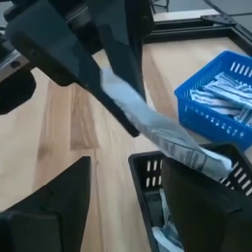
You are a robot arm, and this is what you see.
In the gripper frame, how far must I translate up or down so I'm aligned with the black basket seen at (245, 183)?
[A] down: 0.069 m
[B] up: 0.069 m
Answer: A
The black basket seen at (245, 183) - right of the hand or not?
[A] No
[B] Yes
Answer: B
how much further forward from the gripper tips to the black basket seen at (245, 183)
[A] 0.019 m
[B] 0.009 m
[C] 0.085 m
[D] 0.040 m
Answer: C
